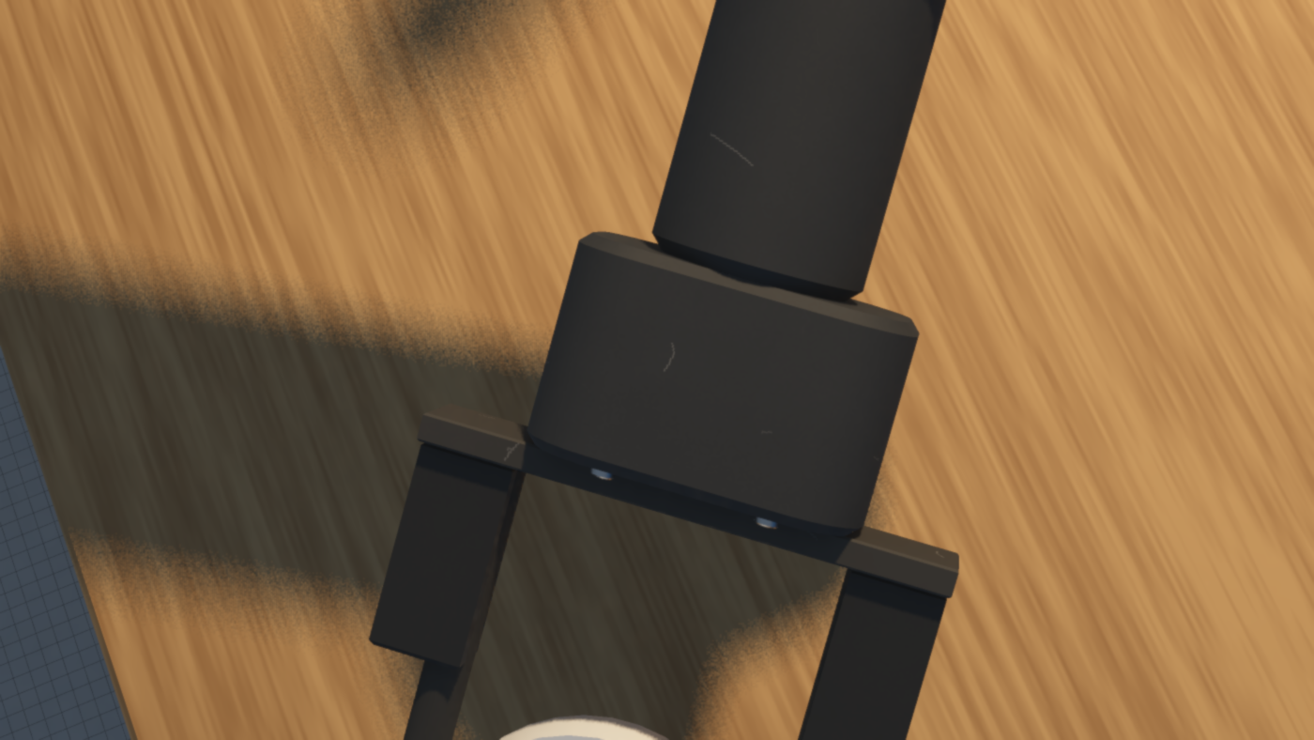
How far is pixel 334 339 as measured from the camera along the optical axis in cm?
62.3

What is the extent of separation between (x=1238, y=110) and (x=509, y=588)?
235 mm

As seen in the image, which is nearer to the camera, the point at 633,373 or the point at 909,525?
the point at 633,373

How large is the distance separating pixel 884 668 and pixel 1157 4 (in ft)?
0.842

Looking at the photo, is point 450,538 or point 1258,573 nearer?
point 450,538

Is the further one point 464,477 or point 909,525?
point 909,525

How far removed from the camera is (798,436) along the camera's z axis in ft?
1.480

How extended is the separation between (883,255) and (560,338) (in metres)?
0.181

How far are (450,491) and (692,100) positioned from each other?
9.3cm

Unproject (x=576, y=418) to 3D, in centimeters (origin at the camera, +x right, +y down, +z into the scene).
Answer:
(-1.6, 0.9, 45.7)

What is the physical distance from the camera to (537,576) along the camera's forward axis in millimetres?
599

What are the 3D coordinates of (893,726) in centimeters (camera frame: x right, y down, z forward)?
(4.7, 7.1, 46.6)

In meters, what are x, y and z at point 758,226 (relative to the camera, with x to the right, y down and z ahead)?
(0.020, -0.028, 0.449)

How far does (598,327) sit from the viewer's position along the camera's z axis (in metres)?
0.455

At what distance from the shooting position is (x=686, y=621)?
0.593 metres

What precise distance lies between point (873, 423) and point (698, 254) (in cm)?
4.7

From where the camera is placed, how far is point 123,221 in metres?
0.638

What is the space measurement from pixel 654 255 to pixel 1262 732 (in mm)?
224

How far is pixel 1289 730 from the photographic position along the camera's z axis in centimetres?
57.7

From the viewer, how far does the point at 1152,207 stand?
62.4 centimetres

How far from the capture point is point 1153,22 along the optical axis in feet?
2.104
